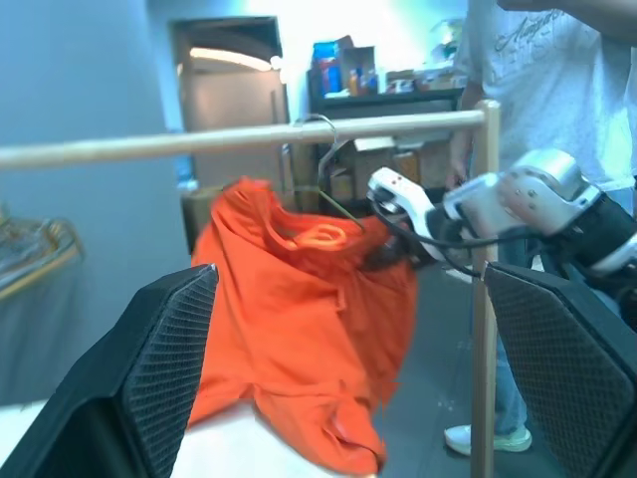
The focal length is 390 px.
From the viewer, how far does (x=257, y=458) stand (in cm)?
36.6

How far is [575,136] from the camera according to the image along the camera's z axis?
78.5cm

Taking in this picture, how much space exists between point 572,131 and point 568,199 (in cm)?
60.2

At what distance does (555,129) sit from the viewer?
2.631 ft

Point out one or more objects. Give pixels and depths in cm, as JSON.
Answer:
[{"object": "person", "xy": [542, 60], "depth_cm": 80.2}]

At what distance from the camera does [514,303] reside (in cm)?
8.8

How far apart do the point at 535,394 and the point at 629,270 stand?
30.4 cm

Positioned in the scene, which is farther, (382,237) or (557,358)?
(382,237)

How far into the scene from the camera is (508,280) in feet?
0.294

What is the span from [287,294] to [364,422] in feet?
0.558

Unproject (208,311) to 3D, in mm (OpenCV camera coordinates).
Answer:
(-27, 18, 98)

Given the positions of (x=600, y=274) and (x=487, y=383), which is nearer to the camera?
(x=600, y=274)

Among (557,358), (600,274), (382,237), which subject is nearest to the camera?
(557,358)

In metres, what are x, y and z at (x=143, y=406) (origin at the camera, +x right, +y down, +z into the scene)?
(-0.028, 0.027, 0.063)

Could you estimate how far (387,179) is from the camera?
0.420 meters

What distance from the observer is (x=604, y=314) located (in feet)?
0.221

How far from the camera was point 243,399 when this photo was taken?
16.92 inches

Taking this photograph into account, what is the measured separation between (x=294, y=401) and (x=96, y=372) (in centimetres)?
38.1
